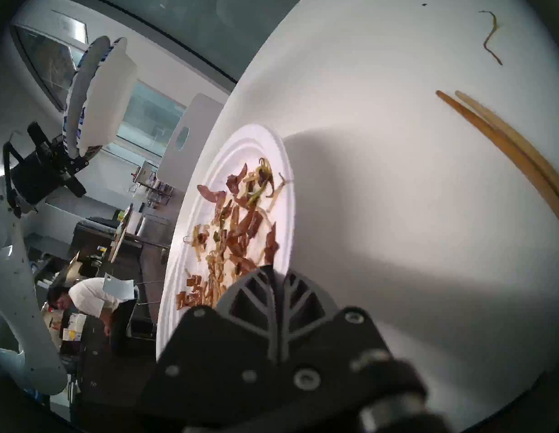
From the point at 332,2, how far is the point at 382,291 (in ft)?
1.41

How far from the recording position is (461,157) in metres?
0.10

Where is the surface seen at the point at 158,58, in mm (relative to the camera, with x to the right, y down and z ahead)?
(-599, -784, 941)

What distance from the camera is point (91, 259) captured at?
12.875 feet

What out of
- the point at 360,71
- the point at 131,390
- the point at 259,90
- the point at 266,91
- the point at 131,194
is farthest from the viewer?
the point at 131,194

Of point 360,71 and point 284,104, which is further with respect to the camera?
point 284,104

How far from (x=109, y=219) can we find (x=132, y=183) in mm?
1073

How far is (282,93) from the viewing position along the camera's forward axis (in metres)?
0.30

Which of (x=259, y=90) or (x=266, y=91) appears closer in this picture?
(x=266, y=91)

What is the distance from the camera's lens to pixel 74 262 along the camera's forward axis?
3.63 m

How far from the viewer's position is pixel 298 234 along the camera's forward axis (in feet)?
0.57

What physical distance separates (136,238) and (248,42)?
330.2 centimetres

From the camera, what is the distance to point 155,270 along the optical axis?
3.61m

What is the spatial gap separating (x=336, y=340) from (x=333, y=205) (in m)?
0.11

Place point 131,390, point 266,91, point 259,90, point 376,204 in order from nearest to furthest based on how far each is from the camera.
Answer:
point 376,204 < point 266,91 < point 259,90 < point 131,390

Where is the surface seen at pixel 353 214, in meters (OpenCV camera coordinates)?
(0.048, -0.001, 0.143)

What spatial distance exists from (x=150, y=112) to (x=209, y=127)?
90.41 inches

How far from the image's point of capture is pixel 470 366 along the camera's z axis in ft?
0.23

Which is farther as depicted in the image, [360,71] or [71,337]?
[71,337]

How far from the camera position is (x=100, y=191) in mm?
4755

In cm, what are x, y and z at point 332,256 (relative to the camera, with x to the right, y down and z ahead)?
(3.4, 2.6, 14.4)

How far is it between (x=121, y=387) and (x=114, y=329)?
1.953 ft

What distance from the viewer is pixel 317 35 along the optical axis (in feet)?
0.95
